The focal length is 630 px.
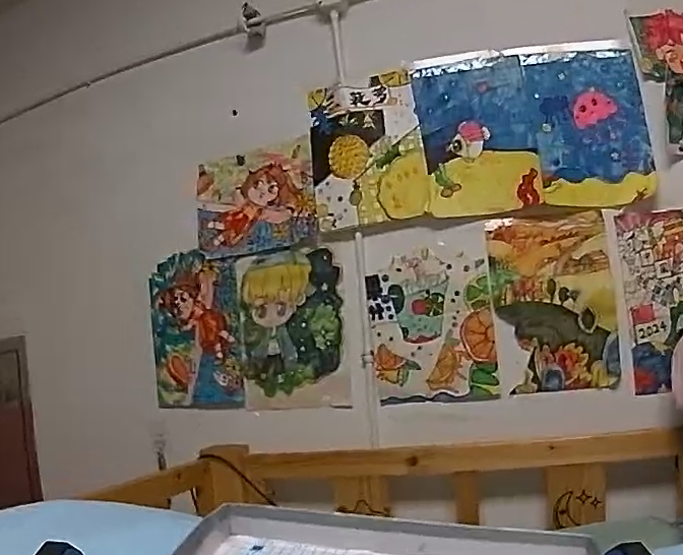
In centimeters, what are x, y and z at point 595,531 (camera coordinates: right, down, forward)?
(47.5, 45.5, 102.2)

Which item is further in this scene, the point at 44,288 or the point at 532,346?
the point at 44,288

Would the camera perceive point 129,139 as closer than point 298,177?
No

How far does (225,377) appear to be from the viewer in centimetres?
141.6

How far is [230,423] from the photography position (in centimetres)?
140.0

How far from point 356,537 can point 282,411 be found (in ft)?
2.800

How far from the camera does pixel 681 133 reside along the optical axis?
45.90 inches

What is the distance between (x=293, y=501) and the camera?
4.220ft

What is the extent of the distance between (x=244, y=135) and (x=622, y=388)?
1018 millimetres

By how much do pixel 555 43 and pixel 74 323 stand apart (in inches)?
54.34

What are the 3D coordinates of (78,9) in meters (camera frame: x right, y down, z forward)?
(-0.805, -0.865, 1.714)

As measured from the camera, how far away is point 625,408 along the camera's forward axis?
1146 millimetres

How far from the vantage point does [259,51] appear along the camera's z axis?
148.8 centimetres

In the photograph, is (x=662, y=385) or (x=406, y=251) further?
(x=406, y=251)

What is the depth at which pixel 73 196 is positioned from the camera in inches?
63.84

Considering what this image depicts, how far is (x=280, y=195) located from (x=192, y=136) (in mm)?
302

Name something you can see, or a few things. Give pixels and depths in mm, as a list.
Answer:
- wooden bed rail (434, 465): 1206 mm

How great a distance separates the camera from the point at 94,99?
1640mm
